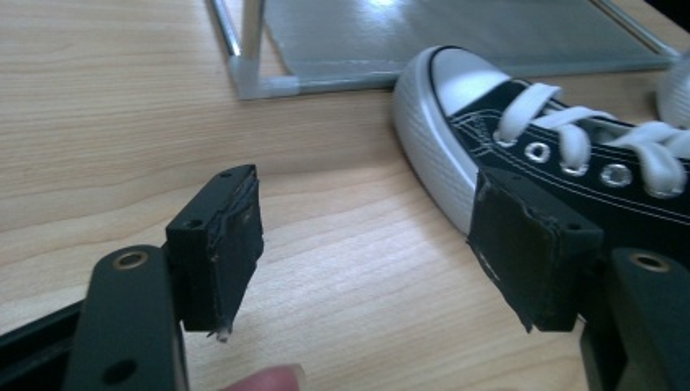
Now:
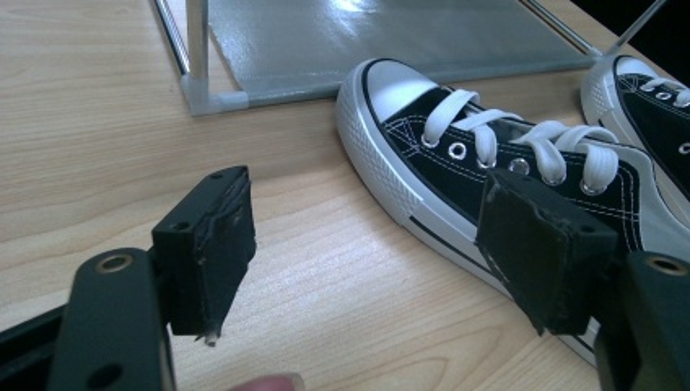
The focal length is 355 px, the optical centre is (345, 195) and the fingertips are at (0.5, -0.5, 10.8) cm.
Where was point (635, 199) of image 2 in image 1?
out of view
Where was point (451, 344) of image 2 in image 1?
[523, 374]
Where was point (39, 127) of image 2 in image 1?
[83, 104]
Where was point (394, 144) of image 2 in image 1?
[463, 140]
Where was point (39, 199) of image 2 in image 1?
[79, 180]
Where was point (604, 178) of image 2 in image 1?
out of view
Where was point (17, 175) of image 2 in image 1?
[57, 153]
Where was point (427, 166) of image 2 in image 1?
[500, 168]
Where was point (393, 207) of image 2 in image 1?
[455, 212]
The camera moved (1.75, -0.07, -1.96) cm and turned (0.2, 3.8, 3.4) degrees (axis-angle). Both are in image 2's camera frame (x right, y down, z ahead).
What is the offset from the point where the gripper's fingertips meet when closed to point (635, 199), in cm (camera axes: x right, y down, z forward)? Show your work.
In image 1: out of view, so can't triangulate
Depth ≈ 18.0 cm
Right of the camera ≈ 14.9 cm
Down from the camera ≈ 0.2 cm
Offset = (right, down, depth) - fingertips = (14.9, 0.2, 18.0) - (0.5, -0.5, 10.8) = (14.4, 0.7, 7.2) cm
Between the fingers? no
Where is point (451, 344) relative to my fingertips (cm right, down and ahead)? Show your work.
In image 1: (523, 374)
Lens distortion: small
With the camera's turn undone = (523, 374) rotated by (-0.2, -3.8, -3.4) degrees = (505, 360)
Parallax in x = 505 - 451 = 54 px
Pixels from centre = 505 - 345 = 160 px
Depth = (focal length × move right - pixels from centre × move ahead) / parallax = (355 × 1.75 - 160 × (-1.96)) / 54 = (621.25 - (-313.6)) / 54 = 934.85 / 54 = 17.3 cm
Right of the camera = (x - centre x) × depth / focal length = (451 - 345) × 17.3 / 355 = 5.2 cm
Down from the camera = (y - centre y) × depth / focal length = (344 - 195) × 17.3 / 355 = 7.3 cm
Offset = (right, down, depth) - fingertips = (5.2, 7.3, 17.3) - (0.5, -0.5, 10.8) = (4.7, 7.8, 6.5) cm
Between the fingers? no
